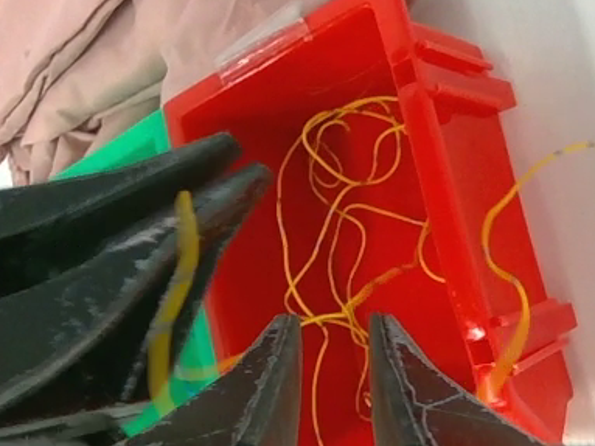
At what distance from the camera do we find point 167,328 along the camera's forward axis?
193 mm

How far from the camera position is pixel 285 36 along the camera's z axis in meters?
0.238

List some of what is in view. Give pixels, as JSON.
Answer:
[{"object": "yellow wires", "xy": [351, 201]}]

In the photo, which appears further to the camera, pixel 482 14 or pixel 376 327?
pixel 482 14

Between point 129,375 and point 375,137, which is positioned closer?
point 129,375

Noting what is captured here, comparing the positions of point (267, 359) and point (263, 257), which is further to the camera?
point (263, 257)

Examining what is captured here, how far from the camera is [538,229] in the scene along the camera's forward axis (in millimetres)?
259

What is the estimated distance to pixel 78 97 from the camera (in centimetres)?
38.2

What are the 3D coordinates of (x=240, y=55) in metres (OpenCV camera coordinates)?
(-0.021, -0.062, 0.252)

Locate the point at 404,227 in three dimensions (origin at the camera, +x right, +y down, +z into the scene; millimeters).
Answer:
(48, 2, 298)

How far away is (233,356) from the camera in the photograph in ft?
0.877

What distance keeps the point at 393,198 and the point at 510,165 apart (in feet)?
0.185

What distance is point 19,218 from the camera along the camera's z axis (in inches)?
6.43

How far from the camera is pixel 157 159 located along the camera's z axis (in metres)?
0.192

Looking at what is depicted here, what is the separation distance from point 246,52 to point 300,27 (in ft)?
0.086

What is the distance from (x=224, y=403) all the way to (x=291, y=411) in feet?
0.076

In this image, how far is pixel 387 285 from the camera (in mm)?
303

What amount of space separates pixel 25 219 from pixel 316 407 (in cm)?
16.6
